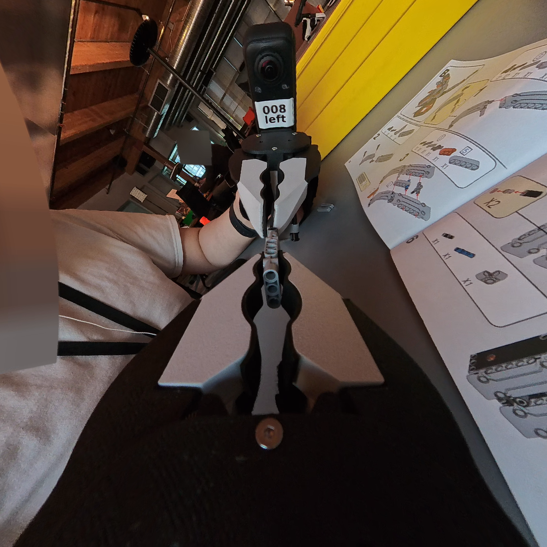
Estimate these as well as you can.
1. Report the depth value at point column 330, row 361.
approximately 0.070 m
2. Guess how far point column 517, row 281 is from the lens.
approximately 0.092 m
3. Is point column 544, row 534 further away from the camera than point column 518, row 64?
no
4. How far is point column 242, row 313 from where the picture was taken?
approximately 0.088 m
